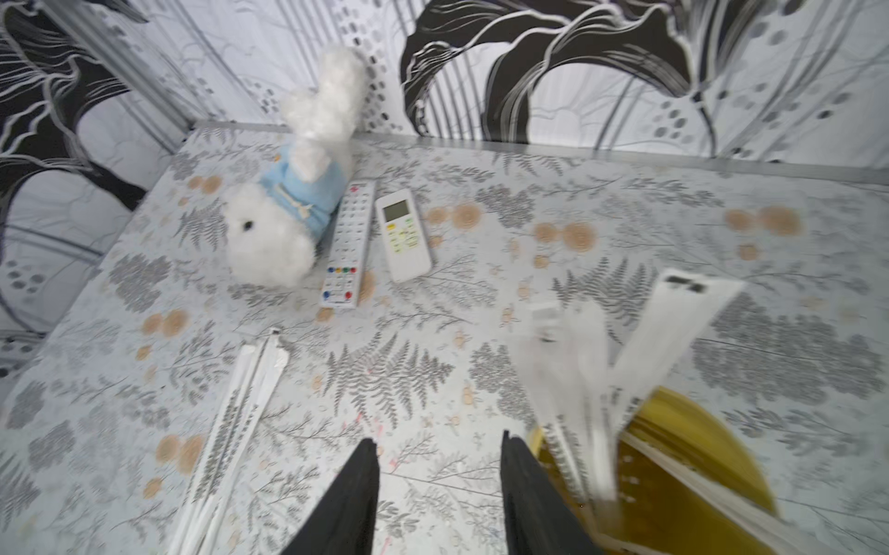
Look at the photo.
1. Which way is the long white remote seen at (348, 245) from the fingertips, left or right, and how far (centimetres)? A rough figure will do. Answer in JSON. Positive means right.
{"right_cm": -13}
2. Report the depth value at the long white remote seen at (348, 245). Give it in centimetres. A rough figure will do. Answer in JSON.
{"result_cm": 42}
